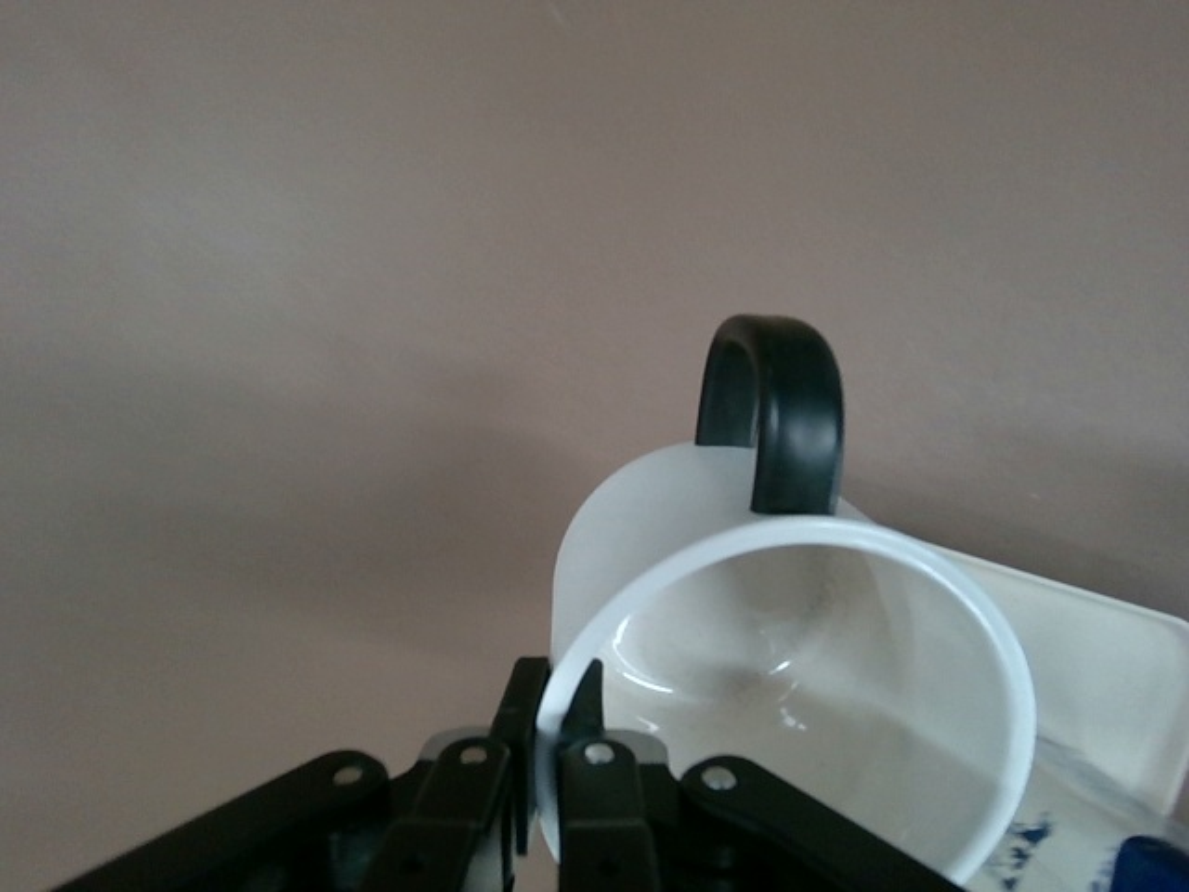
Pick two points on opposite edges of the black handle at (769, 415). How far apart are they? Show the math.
Physical size ≈ 3.9 cm
Opposite edges: (765, 511), (775, 317)
Apparent size = √((775 − 765)² + (511 − 317)²) = 194 px
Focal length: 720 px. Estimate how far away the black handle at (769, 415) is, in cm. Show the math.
Depth = focal length × physical size / apparent size = 720 × 3.9 / 194 = 14.5 cm
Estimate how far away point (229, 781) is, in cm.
36.8
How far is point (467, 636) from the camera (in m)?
0.367
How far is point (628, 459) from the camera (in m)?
0.363
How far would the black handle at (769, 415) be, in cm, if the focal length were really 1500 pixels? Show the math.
Depth = focal length × physical size / apparent size = 1500 × 3.9 / 194 = 30.2 cm
